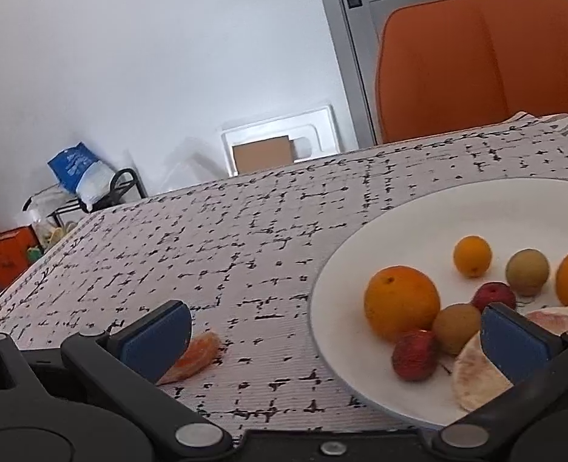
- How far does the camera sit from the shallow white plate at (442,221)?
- 1.0 feet
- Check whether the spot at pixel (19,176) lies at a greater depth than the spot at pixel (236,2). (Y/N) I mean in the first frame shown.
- Y
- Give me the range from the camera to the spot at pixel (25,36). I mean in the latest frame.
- 5.9 feet
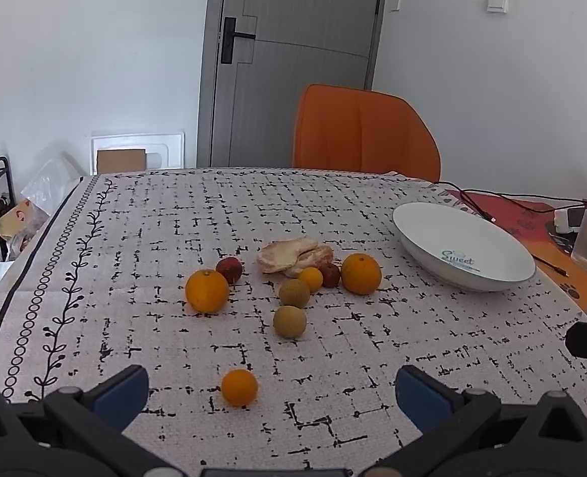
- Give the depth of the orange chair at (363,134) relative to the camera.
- 3.4 feet
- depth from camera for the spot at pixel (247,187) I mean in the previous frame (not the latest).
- 1.8 feet
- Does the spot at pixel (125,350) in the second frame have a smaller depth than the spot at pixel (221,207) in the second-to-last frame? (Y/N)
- Y
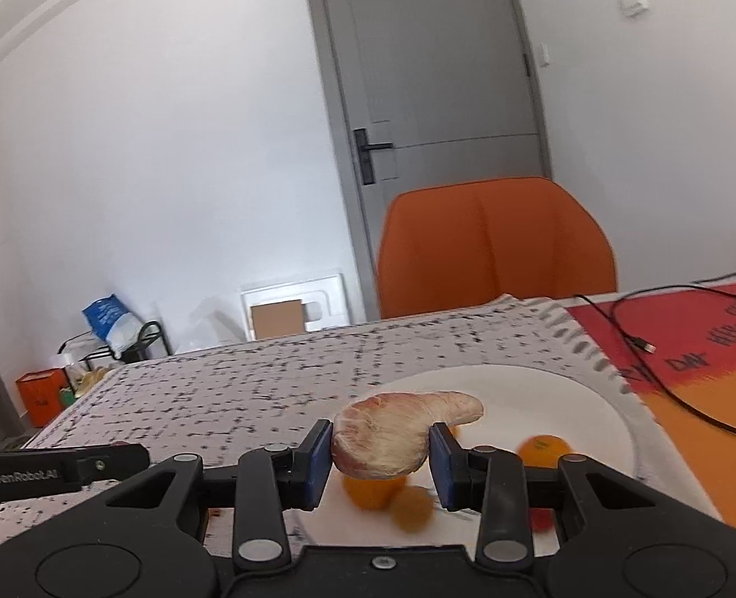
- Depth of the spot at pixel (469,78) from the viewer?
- 5.0 feet
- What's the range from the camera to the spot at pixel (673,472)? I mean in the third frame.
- 0.6 feet
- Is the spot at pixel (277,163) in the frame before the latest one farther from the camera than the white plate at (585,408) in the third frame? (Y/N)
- Y
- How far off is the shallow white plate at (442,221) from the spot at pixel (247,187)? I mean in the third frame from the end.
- 1.0 feet
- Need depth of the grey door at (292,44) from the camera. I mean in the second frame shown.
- 5.6 feet
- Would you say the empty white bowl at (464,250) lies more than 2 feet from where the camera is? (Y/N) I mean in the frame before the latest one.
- N
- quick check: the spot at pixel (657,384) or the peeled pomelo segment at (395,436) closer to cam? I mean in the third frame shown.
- the peeled pomelo segment at (395,436)
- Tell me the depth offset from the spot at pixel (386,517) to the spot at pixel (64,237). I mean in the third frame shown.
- 5.2 feet
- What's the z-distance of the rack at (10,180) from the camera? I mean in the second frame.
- 5.0 feet
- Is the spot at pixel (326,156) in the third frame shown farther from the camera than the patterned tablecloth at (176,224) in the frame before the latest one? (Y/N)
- Y
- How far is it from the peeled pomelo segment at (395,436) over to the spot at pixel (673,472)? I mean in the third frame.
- 0.7 feet
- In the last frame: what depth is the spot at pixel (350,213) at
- 5.6 feet
